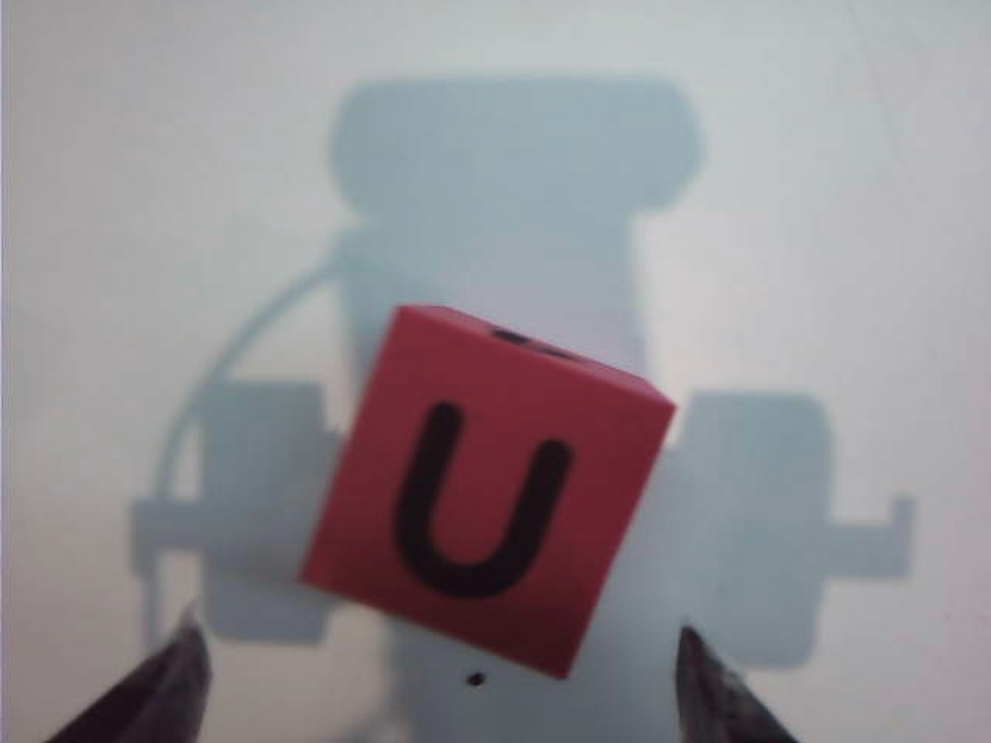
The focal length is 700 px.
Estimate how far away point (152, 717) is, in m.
0.08
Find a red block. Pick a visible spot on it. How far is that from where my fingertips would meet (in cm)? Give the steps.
Where the fingertips would meet: pixel (438, 643), depth ≈ 9.6 cm
Red block: pixel (500, 452), depth ≈ 11.8 cm
Forward = object depth - fingertip depth = 11.8 - 9.6 = 2.2 cm
Right of the fingertips ≈ 0.8 cm
Down from the fingertips ≈ -2.3 cm
Total distance = √(forward² + right² + down²) = √(2.2² + 0.8² + (-2.3)²) = 3.3 cm
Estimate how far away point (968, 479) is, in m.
0.16
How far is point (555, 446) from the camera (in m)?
0.12
